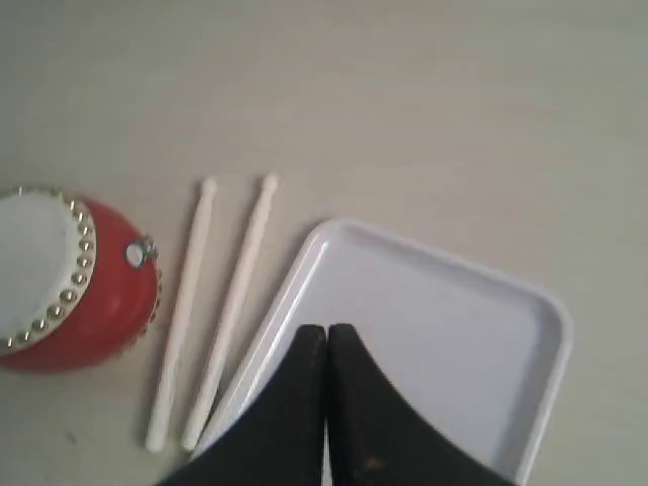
Distance between pixel x=197, y=212 and pixel x=17, y=122 please
Use cm. A rough figure will do. Don't use digits.

Twenty-six centimetres

Can you tell if pixel x=214, y=378 is closer to the camera than pixel x=373, y=55? Answer yes or no.

Yes

Now find how far pixel x=214, y=378 is from pixel x=227, y=130. Use cm. A rough figure will do. Don't use digits.

Twenty-three centimetres

camera to pixel x=17, y=122 distance pls
Use cm. A rough figure will do. Don't use digits.

Fifty-four centimetres

